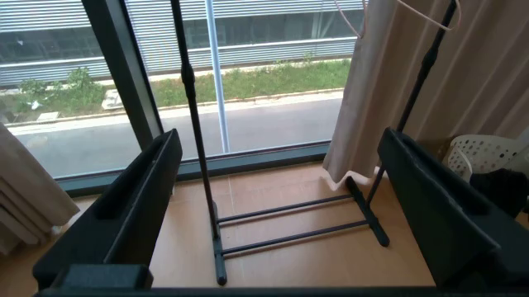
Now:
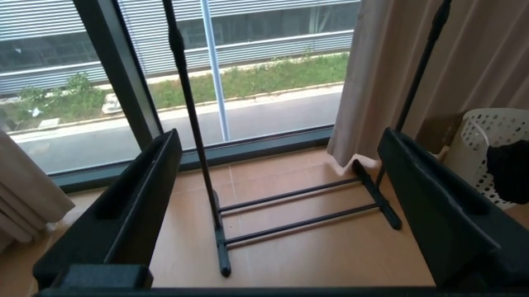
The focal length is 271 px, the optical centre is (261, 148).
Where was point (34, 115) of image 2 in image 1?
[33, 107]
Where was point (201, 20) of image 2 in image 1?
[204, 20]
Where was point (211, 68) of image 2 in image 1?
[212, 68]
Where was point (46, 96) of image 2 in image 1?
[46, 89]
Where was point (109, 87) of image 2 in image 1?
[110, 82]
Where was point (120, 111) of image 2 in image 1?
[120, 108]
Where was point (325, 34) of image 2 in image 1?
[327, 39]
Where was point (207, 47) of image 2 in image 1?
[210, 47]
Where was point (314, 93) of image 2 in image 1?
[314, 98]
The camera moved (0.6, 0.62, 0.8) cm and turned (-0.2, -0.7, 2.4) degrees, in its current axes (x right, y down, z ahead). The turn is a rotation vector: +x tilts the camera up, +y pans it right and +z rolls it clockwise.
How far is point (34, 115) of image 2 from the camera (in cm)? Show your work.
In image 1: (33, 107)
Lens distortion: small
Corrected for the turn = (33, 107) rotated by (0.2, 0.7, -2.4) degrees = (37, 116)
Disparity in x = 37 - 34 = 3 px, too small to triangulate
Depth by eye ~ 122.1 cm
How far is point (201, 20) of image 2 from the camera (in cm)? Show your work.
In image 1: (204, 20)
Lens distortion: small
Corrected for the turn = (204, 20) rotated by (0.2, 0.7, -2.4) degrees = (202, 22)
Disparity in y = 22 - 20 = 2 px, too small to triangulate
Depth by eye ~ 112.2 cm
